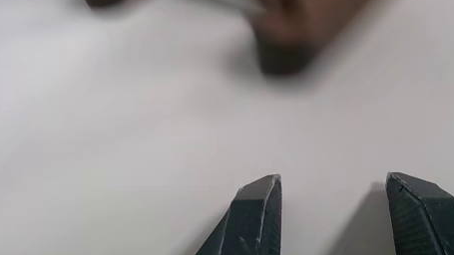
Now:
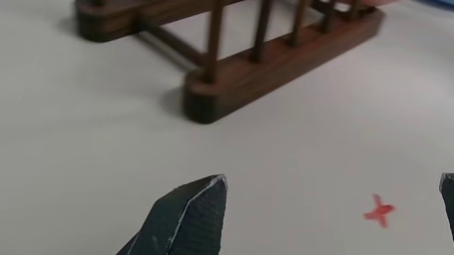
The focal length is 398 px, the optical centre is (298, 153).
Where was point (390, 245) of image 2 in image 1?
out of view
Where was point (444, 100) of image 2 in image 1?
out of view
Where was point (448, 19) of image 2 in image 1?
out of view
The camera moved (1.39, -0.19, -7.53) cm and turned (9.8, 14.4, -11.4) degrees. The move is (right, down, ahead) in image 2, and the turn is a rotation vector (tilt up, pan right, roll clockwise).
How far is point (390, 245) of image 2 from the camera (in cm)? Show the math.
Match in image 1: out of view, so can't triangulate
Depth ≈ 18.6 cm
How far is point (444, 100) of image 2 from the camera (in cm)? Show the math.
Match in image 1: out of view, so can't triangulate
Depth ≈ 30.0 cm
